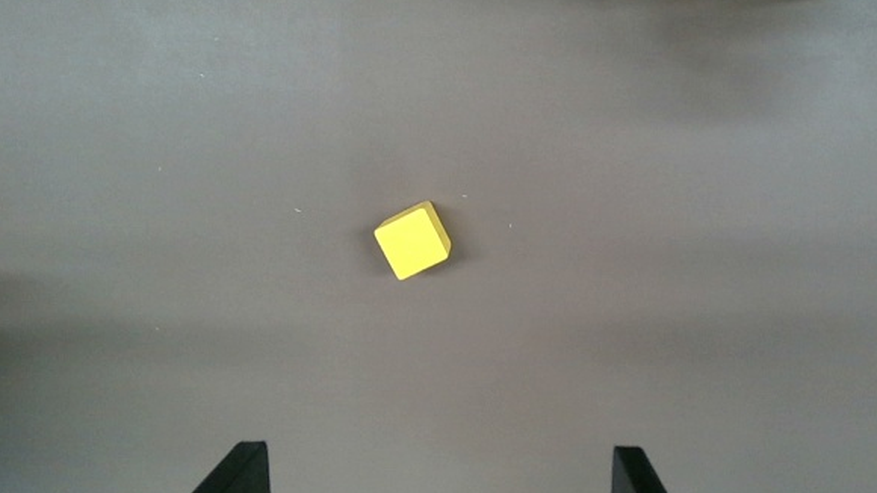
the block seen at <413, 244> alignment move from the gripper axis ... 4.7 cm left; 2.3 cm up
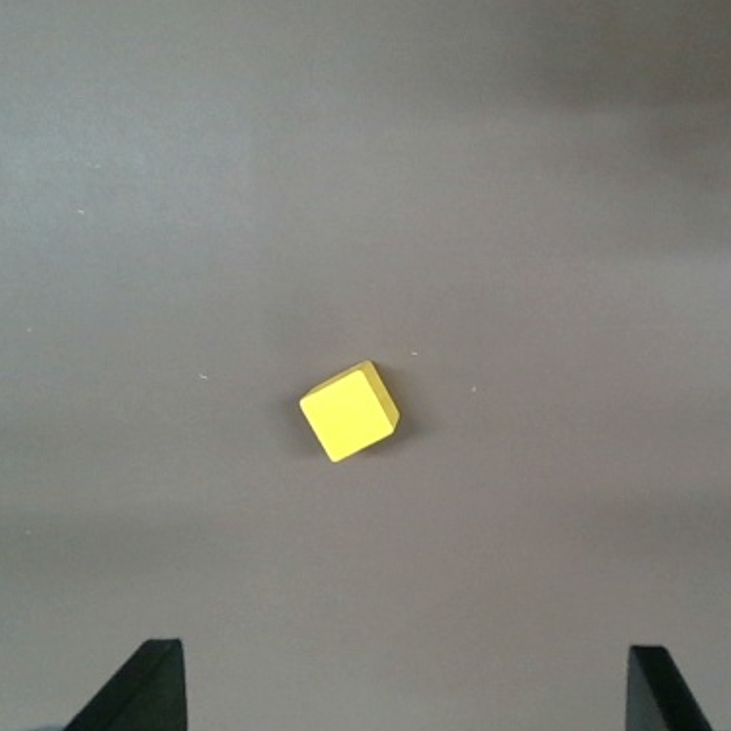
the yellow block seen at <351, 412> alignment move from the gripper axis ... 6.1 cm left; 0.4 cm up
